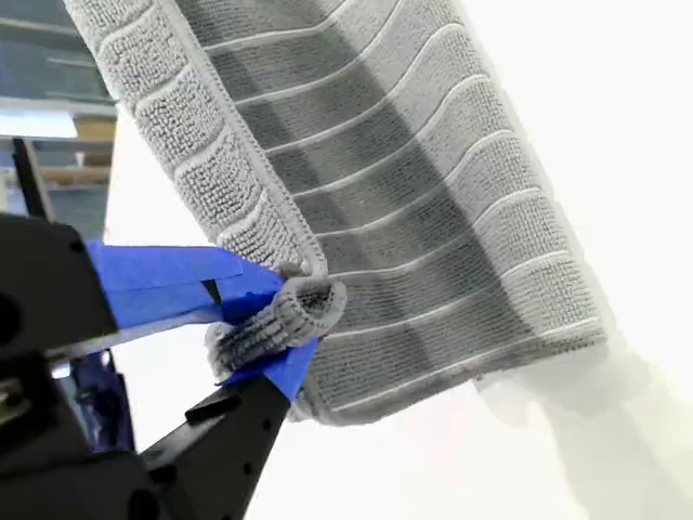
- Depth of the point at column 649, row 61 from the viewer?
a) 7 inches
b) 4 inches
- a
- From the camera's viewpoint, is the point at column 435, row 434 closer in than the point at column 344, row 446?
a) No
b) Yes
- b
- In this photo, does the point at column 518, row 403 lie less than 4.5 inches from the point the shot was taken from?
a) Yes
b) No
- b
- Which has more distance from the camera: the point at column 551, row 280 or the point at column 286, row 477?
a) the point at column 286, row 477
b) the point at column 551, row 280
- a
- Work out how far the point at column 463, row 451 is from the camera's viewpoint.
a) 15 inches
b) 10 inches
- b
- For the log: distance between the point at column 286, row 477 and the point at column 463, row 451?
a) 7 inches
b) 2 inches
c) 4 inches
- a
